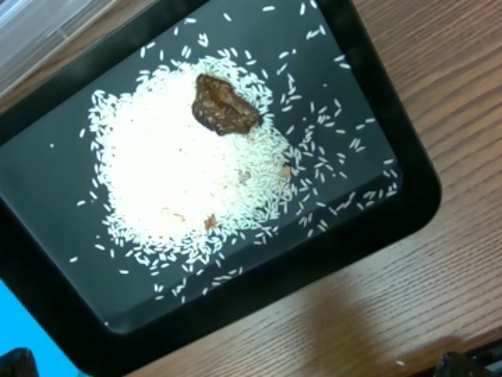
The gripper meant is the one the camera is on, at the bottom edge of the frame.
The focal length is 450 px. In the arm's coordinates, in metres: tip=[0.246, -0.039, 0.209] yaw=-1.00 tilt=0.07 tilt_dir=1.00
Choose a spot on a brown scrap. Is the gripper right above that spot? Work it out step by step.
Brown scrap: pixel (223, 111)
Spot straight below the gripper: (245, 146)
Error right in the picture ~ -0.014 m
Error up in the picture ~ 0.023 m
Picture right, in the arm's axes = (cos(yaw), sin(yaw)) = (cos(-1.00), sin(-1.00)) = (0.540, -0.841)
Picture up, in the arm's axes = (-sin(yaw), cos(yaw)) = (0.841, 0.540)
Move = error right * picture right + error up * picture up = -0.014 * (0.540, -0.841) + 0.023 * (0.841, 0.540) = (0.012, 0.024) m
Target = tip + move = (0.246, -0.039) + (0.012, 0.024) = (0.258, -0.015) m
Distance to move = sqrt(0.012**2 + 0.024**2) = 0.027 m
Lined up (within 0.02 m)? 0.027 >= 0.02, so no
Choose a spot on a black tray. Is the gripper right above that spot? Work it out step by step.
Black tray: pixel (9, 183)
Spot straight below the gripper: (245, 146)
Error right in the picture ~ -0.166 m
Error up in the picture ~ -0.029 m
Picture right, in the arm's axes = (cos(yaw), sin(yaw)) = (cos(-1.00), sin(-1.00)) = (0.540, -0.841)
Picture up, in the arm's axes = (-sin(yaw), cos(yaw)) = (0.841, 0.540)
Move = error right * picture right + error up * picture up = -0.166 * (0.540, -0.841) + (-0.029) * (0.841, 0.540) = (-0.114, 0.124) m
Target = tip + move = (0.246, -0.039) + (-0.114, 0.124) = (0.132, 0.085) m
Distance to move = sqrt((-0.114)**2 + 0.124**2) = 0.168 m
Lined up (within 0.02 m)? 0.168 >= 0.02, so no
